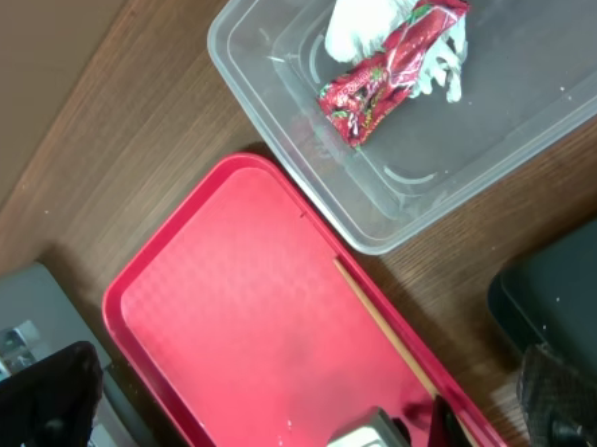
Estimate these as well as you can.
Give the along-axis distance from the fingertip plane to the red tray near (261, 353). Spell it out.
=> Two hundred sixty-three millimetres
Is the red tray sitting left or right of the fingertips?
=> Left
